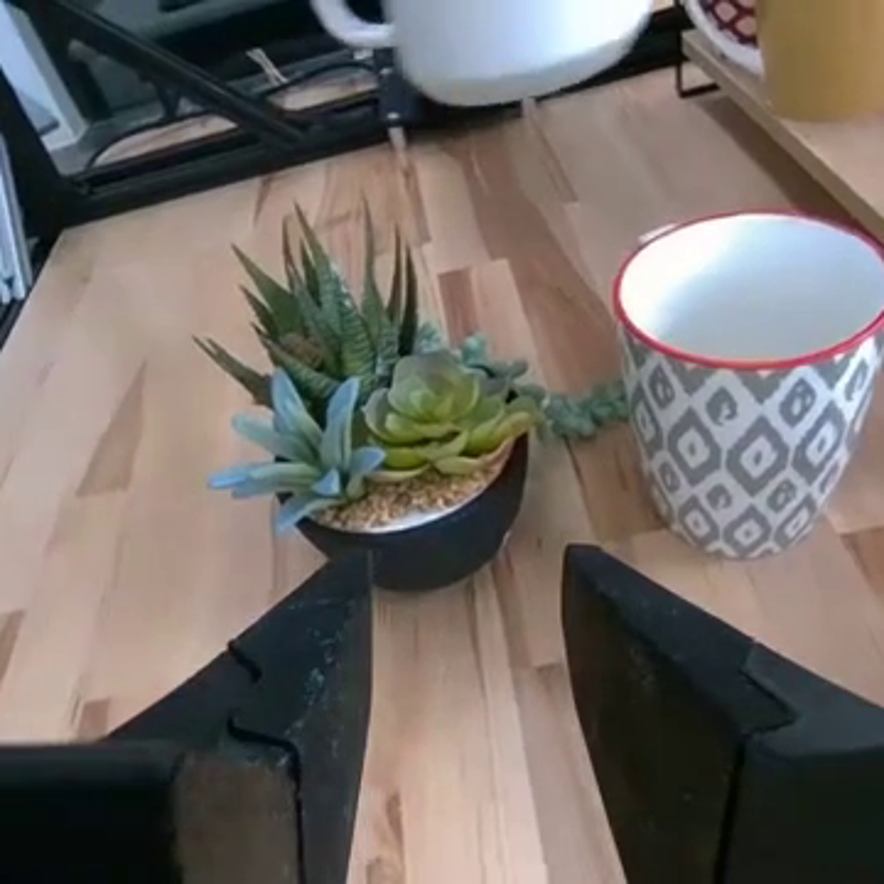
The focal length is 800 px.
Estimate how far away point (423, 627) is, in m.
0.317
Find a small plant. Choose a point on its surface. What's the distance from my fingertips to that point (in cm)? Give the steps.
Where the fingertips would meet: pixel (474, 579), depth ≈ 10.9 cm
Small plant: pixel (445, 418), depth ≈ 28.4 cm
Ahead = object depth - fingertip depth = 28.4 - 10.9 = 17.5 cm
Right of the fingertips ≈ 0.7 cm
Down from the fingertips ≈ -2.7 cm
Straight-line distance = √(ahead² + right² + down²) = √(17.5² + 0.7² + (-2.7)²) = 17.7 cm
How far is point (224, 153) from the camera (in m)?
0.682
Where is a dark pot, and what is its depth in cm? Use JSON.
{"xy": [435, 553], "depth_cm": 29.2}
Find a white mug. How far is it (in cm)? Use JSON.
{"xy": [489, 50], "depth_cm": 27.8}
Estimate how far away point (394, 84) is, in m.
0.677
